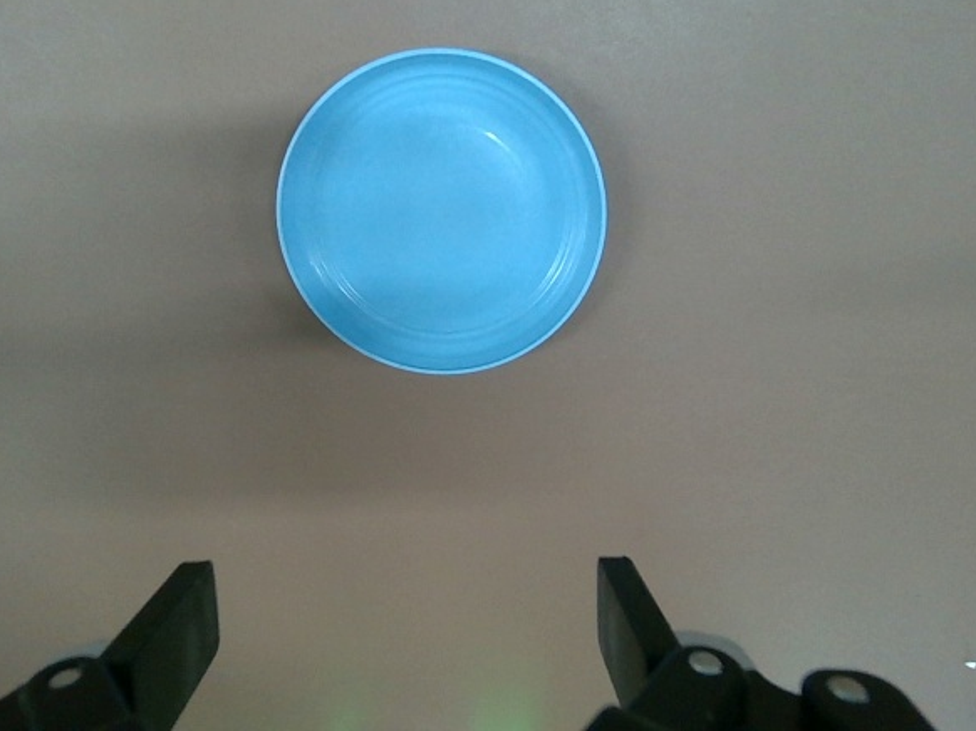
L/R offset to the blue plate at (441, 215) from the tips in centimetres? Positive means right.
+0.7
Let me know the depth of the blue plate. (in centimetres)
40.4
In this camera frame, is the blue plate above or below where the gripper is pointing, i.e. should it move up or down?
up
